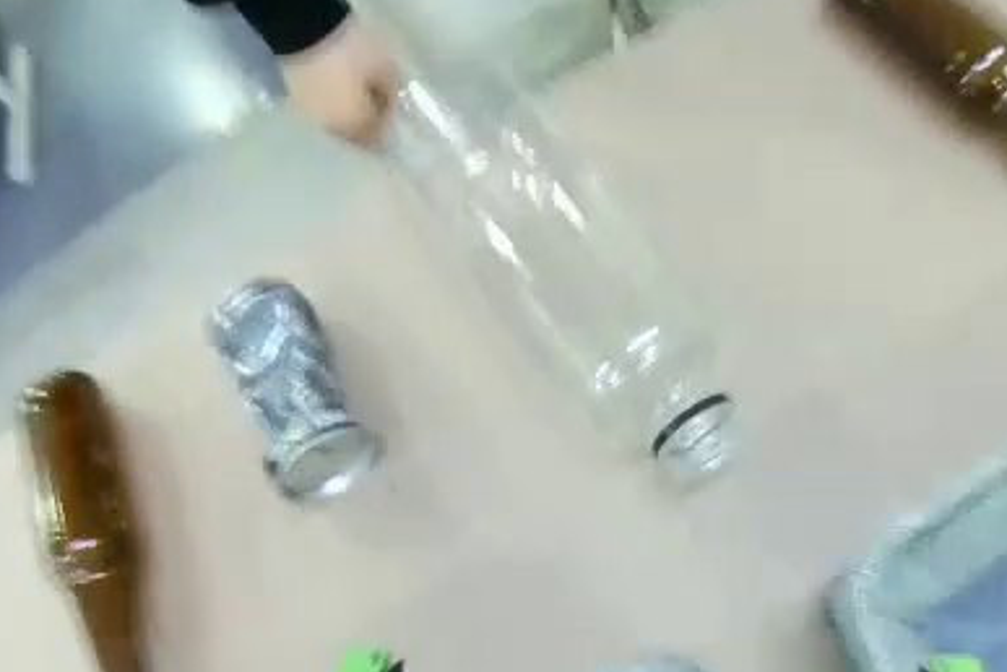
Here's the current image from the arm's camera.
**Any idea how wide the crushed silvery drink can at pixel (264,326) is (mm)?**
43 mm

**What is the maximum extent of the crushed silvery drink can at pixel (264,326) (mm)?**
116 mm

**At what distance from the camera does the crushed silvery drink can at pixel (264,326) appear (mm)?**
446 mm

